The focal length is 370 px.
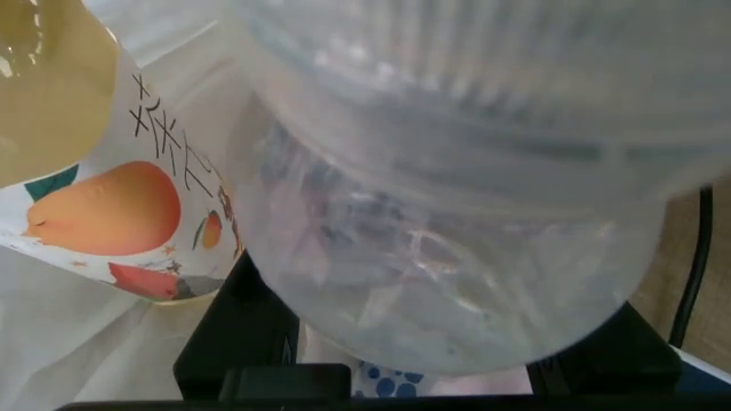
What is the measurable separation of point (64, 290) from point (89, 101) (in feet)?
0.440

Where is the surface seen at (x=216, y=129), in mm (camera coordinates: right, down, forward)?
(-83, -42, 212)

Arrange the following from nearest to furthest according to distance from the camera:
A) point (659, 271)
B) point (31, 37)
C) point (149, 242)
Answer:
point (31, 37), point (149, 242), point (659, 271)

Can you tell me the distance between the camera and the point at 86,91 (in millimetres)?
99

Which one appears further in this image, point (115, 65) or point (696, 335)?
point (696, 335)

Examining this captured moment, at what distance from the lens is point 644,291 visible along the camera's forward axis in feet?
0.567

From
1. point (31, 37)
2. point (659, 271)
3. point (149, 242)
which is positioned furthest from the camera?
point (659, 271)

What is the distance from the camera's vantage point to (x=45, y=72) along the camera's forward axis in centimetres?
9.1

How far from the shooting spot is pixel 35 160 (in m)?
0.092

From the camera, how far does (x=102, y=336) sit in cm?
18.1

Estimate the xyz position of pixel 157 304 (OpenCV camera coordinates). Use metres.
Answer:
(-0.104, 0.050, 0.187)

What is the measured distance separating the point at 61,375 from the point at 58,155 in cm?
13.8

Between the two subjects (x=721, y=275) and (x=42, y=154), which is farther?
(x=721, y=275)

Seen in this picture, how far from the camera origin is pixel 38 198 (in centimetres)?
9.7

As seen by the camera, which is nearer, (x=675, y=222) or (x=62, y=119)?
(x=62, y=119)

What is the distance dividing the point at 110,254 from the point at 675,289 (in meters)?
0.241

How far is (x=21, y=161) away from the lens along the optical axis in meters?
0.090

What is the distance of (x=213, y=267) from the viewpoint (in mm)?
176

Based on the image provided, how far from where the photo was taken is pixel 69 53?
96 mm

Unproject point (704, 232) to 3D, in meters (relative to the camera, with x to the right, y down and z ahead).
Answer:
(0.172, 0.014, 0.187)

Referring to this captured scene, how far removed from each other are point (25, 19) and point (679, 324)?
254 mm

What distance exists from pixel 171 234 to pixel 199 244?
18mm
